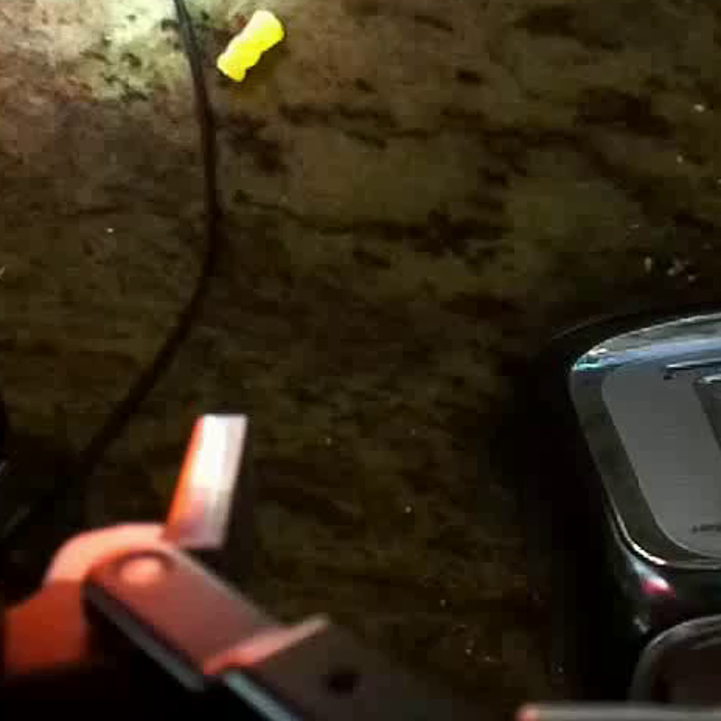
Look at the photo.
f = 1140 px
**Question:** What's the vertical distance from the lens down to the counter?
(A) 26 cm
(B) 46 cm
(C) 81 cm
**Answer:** (B)

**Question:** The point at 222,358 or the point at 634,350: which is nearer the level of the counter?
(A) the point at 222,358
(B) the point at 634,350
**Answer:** (A)

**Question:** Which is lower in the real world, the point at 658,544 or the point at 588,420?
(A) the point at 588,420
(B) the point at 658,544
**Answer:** (A)

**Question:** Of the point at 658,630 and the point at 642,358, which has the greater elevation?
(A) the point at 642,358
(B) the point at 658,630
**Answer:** (B)

